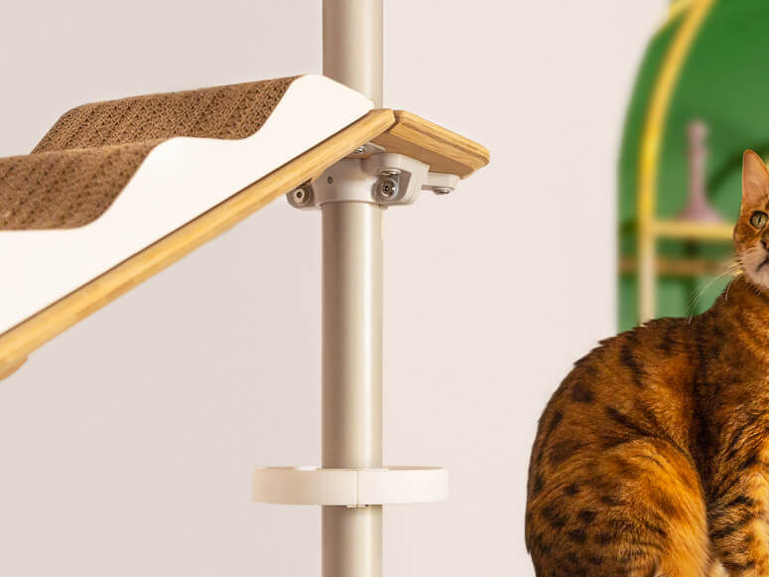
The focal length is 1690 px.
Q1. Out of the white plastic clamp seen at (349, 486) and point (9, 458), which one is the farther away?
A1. Point (9, 458)

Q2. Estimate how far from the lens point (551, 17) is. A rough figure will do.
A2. 192 cm

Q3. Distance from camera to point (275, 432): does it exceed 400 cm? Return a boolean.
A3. False

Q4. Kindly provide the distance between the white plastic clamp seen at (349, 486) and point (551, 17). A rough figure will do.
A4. 82 cm

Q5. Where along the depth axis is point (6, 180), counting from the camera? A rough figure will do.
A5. 116 cm

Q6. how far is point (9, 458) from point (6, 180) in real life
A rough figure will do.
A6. 61 cm

